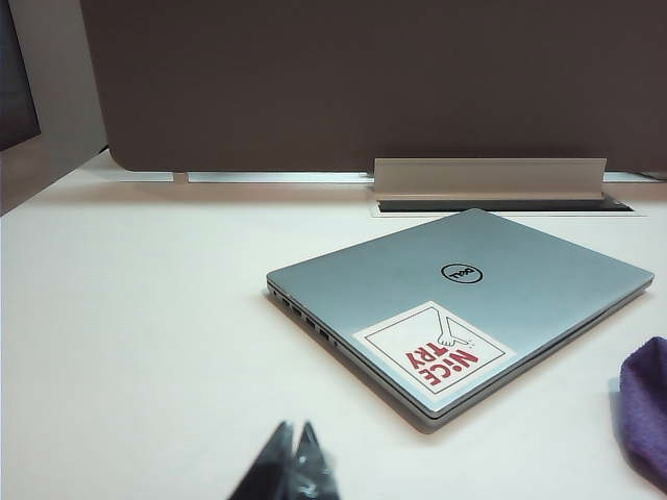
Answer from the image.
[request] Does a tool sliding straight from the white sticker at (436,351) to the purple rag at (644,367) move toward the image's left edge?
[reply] No.
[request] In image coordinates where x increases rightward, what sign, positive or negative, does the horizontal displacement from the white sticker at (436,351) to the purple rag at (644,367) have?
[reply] Positive.
